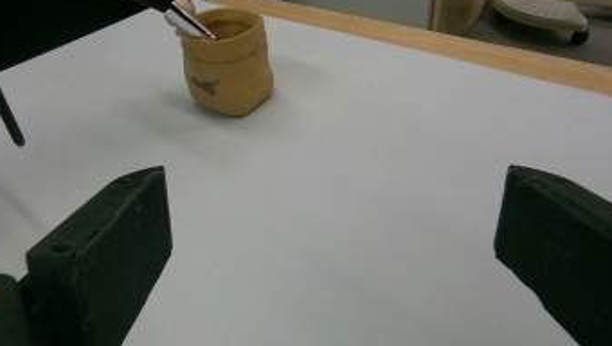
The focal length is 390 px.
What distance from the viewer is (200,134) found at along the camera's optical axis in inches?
13.73

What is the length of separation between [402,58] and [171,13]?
241 mm

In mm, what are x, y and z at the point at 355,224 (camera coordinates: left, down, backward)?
(-33, 34, -263)

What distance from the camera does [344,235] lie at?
10.11 inches

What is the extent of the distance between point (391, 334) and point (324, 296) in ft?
0.135

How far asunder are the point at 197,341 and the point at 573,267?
189 millimetres

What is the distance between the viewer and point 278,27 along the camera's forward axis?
0.506 metres

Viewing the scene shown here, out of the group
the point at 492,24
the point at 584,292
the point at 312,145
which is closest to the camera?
the point at 584,292

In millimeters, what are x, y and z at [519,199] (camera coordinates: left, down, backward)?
(-49, 6, -91)

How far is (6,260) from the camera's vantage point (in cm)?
26.2

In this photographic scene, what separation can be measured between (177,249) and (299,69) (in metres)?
0.243

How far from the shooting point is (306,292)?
0.750 feet

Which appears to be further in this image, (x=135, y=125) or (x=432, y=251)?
(x=135, y=125)

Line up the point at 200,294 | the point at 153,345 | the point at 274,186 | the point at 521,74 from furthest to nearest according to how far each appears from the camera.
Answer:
the point at 521,74 > the point at 274,186 > the point at 200,294 > the point at 153,345

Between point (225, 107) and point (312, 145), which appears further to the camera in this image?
point (225, 107)

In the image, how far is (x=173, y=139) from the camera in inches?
13.62

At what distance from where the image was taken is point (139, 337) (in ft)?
0.709

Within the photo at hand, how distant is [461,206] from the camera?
0.876ft

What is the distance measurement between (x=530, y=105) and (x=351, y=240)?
214 millimetres

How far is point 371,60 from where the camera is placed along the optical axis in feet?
1.383

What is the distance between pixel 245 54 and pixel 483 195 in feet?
0.707

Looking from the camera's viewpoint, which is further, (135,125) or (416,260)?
(135,125)

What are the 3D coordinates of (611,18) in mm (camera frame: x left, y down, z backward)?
(-1351, -683, -1728)
